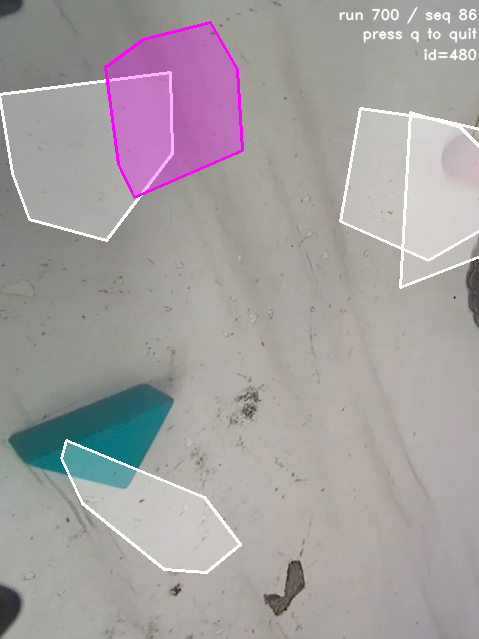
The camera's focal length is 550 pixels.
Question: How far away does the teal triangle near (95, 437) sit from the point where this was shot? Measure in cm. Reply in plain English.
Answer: Its depth is about 22.8 centimeters.

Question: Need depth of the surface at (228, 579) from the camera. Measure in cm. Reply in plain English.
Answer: 30.9 centimeters or so.

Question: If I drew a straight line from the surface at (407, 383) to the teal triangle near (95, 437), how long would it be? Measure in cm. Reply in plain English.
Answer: approx 20.7 centimeters

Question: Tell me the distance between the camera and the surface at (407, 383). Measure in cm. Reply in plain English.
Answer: Somewhere near 36.3 centimeters.

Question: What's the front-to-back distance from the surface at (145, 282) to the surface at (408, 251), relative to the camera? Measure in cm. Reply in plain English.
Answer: Roughly 8.5 centimeters.

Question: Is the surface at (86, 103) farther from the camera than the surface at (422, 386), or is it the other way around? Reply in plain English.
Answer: The surface at (422, 386) is farther.

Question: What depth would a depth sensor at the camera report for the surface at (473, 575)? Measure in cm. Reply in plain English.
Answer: Somewhere near 43.6 centimeters.

